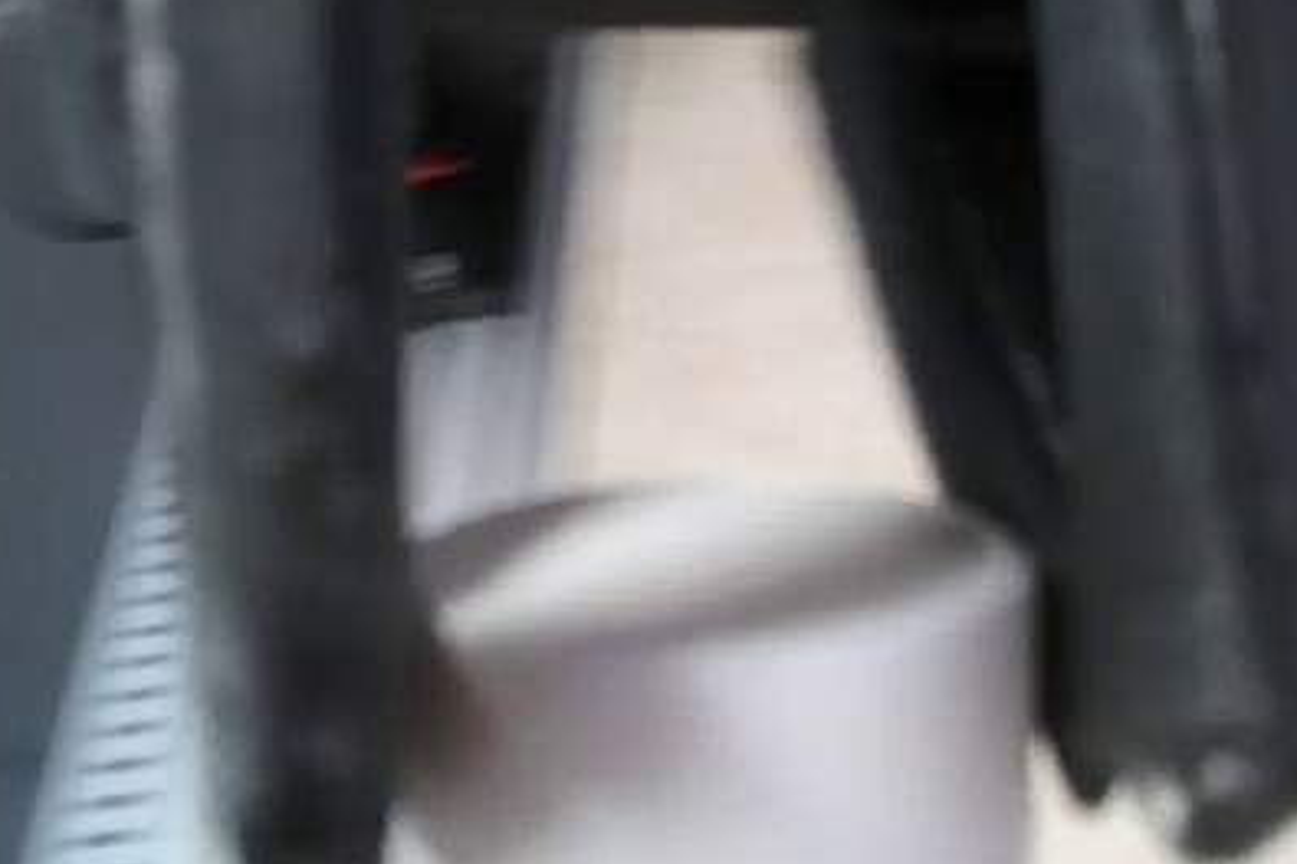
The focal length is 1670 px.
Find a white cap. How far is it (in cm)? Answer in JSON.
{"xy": [727, 750], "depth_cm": 5.8}
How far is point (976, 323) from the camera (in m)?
0.088
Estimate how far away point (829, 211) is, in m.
0.512
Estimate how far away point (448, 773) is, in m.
0.061
